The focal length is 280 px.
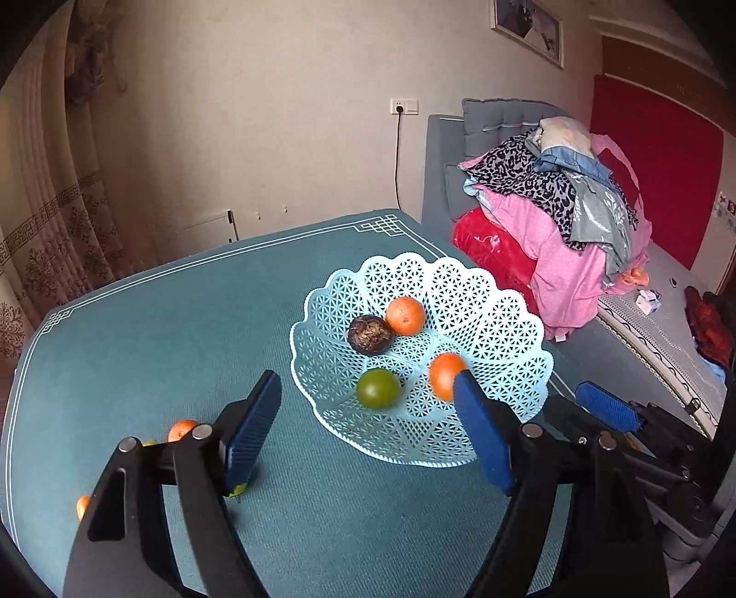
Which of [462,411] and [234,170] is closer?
[462,411]

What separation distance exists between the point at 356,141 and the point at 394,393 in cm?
141.1

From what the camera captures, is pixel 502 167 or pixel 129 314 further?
pixel 502 167

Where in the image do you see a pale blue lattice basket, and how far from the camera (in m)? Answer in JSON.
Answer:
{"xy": [488, 295], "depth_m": 0.275}

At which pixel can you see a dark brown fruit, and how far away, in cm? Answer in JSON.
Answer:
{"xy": [370, 335], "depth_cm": 25.4}

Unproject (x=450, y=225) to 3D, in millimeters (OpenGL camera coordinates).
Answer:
(495, 442, -1549)

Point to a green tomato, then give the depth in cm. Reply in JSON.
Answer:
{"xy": [378, 389], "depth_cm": 21.2}

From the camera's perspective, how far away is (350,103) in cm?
115.4

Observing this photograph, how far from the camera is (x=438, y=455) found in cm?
15.9

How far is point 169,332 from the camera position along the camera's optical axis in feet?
0.936

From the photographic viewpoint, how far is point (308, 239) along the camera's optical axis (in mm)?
446

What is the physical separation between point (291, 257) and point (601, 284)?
45.19 inches

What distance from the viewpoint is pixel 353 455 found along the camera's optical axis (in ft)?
0.654

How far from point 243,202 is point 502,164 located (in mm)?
1348

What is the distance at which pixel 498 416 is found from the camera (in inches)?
3.27

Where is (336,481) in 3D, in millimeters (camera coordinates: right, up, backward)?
(-21, -135, -182)

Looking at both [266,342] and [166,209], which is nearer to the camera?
[266,342]

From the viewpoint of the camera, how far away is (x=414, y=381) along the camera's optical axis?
246mm

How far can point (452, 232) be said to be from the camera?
1.552 meters

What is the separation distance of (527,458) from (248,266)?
0.406m
